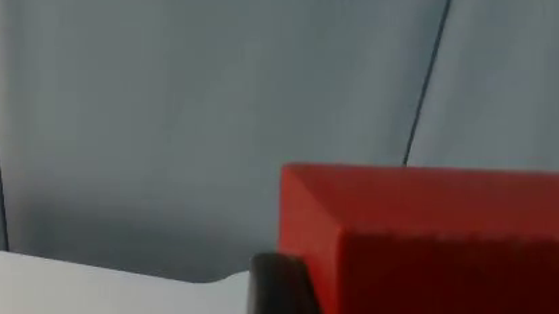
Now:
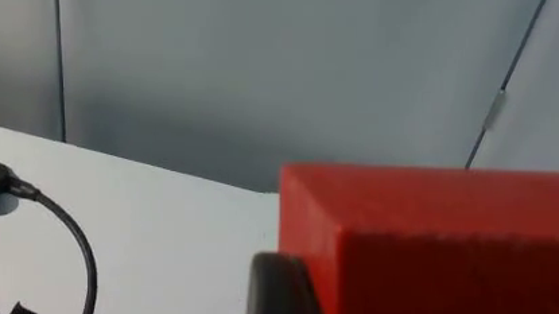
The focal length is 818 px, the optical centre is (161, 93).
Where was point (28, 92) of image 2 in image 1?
out of view
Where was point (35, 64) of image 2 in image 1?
out of view
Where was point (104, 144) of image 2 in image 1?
[45, 247]
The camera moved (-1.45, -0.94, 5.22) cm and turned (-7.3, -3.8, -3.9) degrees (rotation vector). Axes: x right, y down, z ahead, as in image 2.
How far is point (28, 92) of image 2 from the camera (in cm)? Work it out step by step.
Same point in image 1: out of view, so can't triangulate
Depth ≈ 88.1 cm
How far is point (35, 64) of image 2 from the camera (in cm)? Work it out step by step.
Same point in image 1: out of view, so can't triangulate
Depth ≈ 84.9 cm
